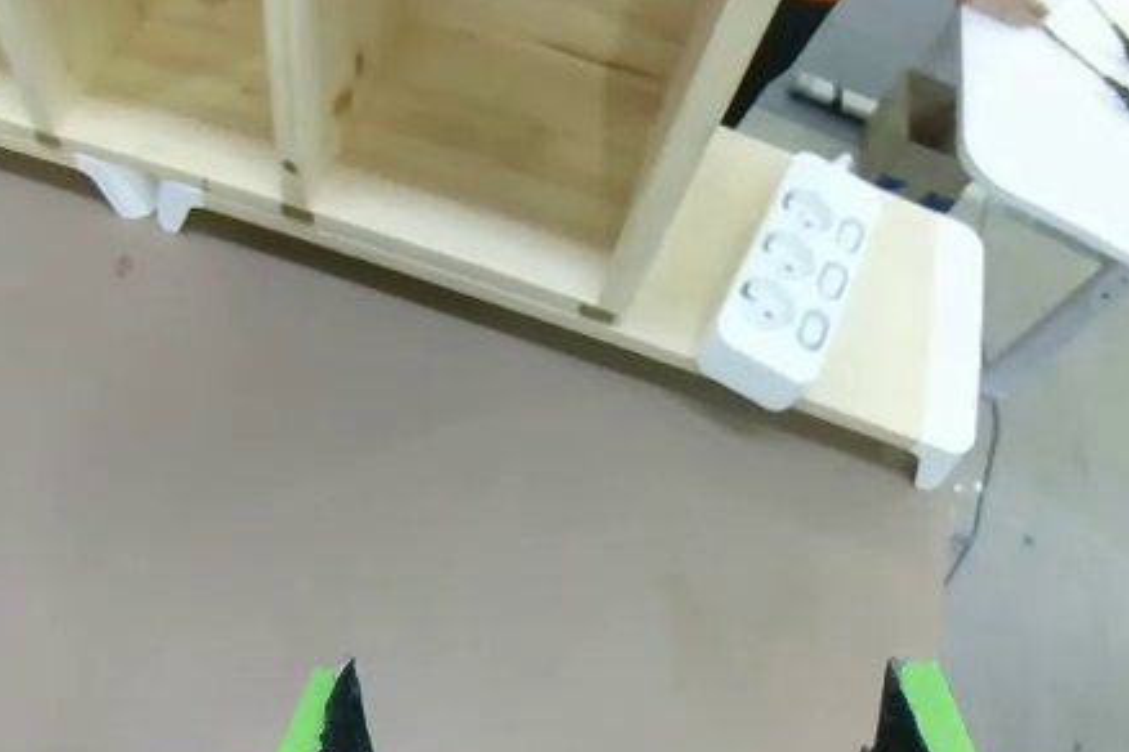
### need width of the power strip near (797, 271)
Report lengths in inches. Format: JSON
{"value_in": 2.8}

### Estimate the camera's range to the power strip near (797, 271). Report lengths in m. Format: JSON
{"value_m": 0.560}

